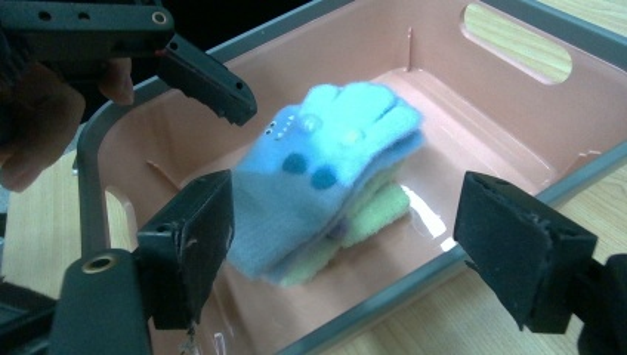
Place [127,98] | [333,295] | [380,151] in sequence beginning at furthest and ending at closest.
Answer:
[333,295], [380,151], [127,98]

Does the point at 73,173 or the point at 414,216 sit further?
the point at 73,173

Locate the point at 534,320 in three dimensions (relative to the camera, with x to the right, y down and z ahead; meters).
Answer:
(0.048, 0.031, 0.069)

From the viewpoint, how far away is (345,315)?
0.108 m

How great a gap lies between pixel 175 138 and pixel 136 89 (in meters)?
0.045

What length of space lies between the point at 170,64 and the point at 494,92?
214 mm

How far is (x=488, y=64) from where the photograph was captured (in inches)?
8.76

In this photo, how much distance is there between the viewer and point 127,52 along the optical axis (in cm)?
11.9

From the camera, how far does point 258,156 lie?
0.187 m

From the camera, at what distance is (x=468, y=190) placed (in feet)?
0.296

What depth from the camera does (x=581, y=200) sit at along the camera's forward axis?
0.660 ft

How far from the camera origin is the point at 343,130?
0.174 m

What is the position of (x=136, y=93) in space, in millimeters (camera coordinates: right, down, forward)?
(-116, -55, 211)

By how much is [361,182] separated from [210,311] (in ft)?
0.415

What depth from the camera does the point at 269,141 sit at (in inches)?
7.58

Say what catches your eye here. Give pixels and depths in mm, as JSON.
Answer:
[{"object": "blue glove", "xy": [326, 173], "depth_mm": 163}, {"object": "handle cut-out", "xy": [519, 39], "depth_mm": 292}]

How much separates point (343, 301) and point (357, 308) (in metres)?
0.088

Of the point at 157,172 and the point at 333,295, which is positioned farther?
the point at 157,172
